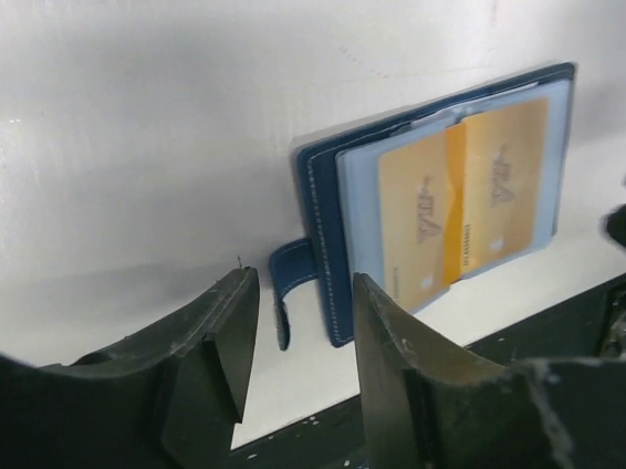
Operator: Find the depth of point (195, 114). Report lengths in cm. Leave out the unit.
Robot: 14.6
Operator: How far is point (528, 241) from me, looking through this camera (cm)? Leave out the unit.
Robot: 25.4
Operator: Is point (338, 195) nearer to the camera than point (554, 344), or the other way round?
Robot: point (338, 195)
Operator: Can you measure point (528, 241) to point (545, 19) (cm)? Leave out the unit.
Robot: 12.0
Operator: Report the depth value at point (483, 202). Report lengths in cm. Leave out the unit.
Robot: 21.7
Operator: Checking: how far is point (545, 19) from my camera right now (cm)? Leave out the unit.
Robot: 20.0
